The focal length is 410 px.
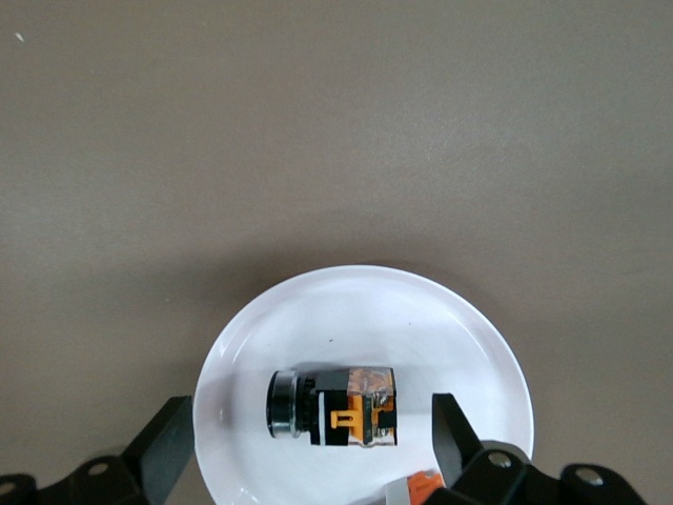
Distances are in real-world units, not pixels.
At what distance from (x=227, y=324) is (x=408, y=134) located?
0.469 ft

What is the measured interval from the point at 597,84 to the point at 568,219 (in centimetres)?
7.2

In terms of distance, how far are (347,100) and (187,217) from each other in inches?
4.42

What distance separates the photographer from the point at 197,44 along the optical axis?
0.22 meters

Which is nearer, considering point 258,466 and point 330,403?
point 330,403

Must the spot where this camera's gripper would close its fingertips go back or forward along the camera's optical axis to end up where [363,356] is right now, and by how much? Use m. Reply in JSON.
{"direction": "forward", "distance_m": 0.071}

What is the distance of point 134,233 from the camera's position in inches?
9.36

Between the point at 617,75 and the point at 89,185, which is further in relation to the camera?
the point at 89,185

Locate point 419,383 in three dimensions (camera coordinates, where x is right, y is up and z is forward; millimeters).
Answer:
(46, -74, 234)

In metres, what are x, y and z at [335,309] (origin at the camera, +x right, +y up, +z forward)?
(-0.002, -0.031, 0.231)

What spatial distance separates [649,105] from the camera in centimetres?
21.3

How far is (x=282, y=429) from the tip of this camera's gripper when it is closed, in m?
0.06

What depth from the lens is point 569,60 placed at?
21.3 cm

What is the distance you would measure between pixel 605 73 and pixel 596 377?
0.17m

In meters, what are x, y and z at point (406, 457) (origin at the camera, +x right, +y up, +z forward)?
(0.040, -0.119, 0.238)

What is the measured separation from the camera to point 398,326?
0.751 feet

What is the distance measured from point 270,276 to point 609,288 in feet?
0.62

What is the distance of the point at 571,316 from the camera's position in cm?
22.7

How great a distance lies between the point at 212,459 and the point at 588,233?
24.6 cm

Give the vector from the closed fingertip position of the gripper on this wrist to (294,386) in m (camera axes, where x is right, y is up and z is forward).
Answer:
(-0.012, -0.011, 0.053)

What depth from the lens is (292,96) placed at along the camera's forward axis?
22.4 centimetres

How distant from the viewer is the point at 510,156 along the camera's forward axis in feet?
0.72

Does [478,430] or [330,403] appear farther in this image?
[478,430]

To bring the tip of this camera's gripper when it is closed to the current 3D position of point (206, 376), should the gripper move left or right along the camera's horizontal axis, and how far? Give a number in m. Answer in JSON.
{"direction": "left", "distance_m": 0.063}

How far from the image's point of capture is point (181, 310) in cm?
24.1
